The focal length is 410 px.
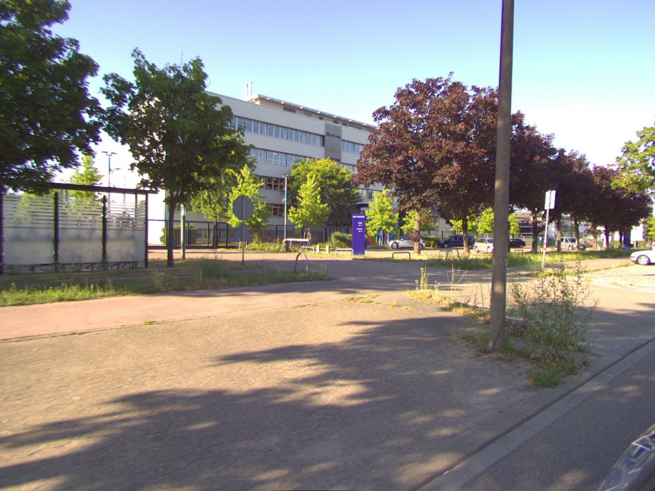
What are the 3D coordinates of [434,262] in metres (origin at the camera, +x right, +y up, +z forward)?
(4.75, -0.74, 18.08)

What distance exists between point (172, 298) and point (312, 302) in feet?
9.23

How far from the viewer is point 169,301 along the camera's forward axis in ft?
25.2

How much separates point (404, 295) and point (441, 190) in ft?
58.7

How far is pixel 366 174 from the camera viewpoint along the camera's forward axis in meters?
24.8

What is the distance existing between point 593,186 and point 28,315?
47387 mm

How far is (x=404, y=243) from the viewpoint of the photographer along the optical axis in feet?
151

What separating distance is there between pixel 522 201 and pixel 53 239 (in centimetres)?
3338

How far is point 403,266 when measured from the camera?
55.3ft

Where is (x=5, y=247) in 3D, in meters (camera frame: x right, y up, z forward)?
(-10.44, -0.06, 12.92)

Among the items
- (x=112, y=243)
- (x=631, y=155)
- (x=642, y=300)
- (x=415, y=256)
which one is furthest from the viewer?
(x=631, y=155)

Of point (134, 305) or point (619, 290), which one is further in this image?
point (619, 290)

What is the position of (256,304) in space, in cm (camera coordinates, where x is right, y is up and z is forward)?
(-139, -110, 786)

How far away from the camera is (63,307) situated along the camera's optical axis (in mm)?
6891

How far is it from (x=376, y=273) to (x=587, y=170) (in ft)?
129

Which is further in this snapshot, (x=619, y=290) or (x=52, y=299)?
(x=619, y=290)

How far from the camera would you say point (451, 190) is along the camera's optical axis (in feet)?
84.4

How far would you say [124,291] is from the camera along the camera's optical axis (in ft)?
27.7

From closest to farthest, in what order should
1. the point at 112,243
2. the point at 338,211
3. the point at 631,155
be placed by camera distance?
the point at 112,243 → the point at 631,155 → the point at 338,211

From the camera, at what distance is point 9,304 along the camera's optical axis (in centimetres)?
691

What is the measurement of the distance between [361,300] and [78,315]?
204 inches

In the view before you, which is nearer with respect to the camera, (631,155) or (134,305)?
(134,305)

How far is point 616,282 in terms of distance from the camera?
13.9 m
